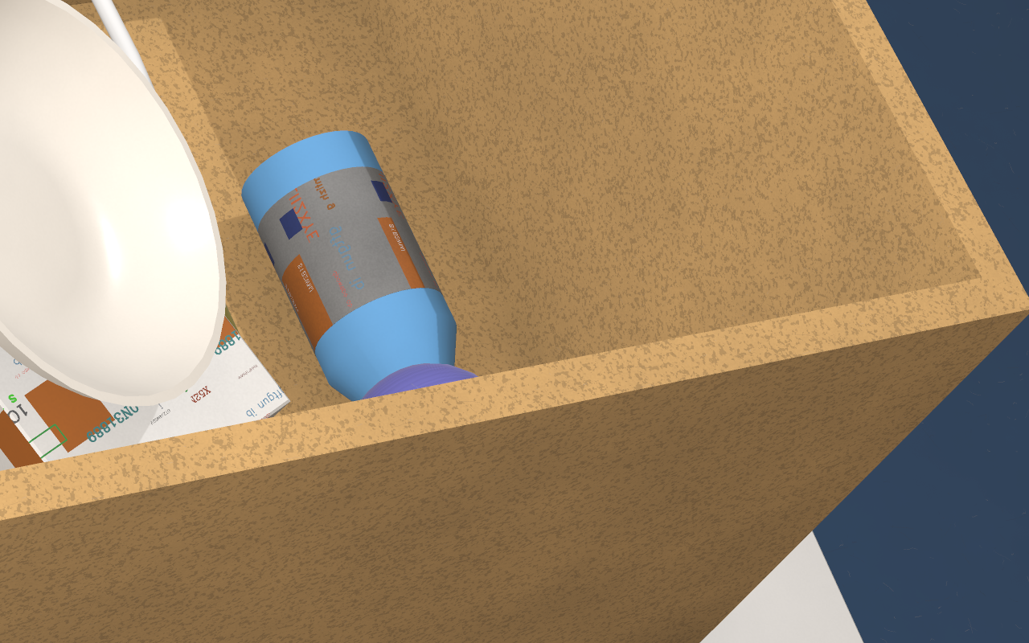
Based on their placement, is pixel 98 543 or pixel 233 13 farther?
pixel 233 13

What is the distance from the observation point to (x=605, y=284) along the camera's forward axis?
1.356m

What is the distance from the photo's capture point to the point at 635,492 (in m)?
1.194

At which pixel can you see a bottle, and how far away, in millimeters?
[349,261], 1327 millimeters

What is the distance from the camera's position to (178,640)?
1135mm

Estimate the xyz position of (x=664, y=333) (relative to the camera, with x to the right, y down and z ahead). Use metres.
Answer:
(0.051, 0.004, 1.334)

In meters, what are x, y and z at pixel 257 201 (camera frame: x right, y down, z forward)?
(-0.088, -0.041, 1.349)

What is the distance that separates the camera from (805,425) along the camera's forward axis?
1.209m

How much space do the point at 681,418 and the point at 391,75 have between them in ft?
1.066

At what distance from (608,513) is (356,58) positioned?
0.971ft

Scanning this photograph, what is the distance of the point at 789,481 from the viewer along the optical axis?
1251mm

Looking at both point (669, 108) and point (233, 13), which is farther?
point (233, 13)

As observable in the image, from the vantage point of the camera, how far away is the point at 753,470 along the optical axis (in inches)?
48.23

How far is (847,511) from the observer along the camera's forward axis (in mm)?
2646

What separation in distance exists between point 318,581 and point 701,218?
231 millimetres

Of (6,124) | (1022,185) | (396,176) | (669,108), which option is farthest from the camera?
(1022,185)

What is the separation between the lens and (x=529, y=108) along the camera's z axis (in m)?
1.377

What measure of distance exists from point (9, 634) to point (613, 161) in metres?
0.349
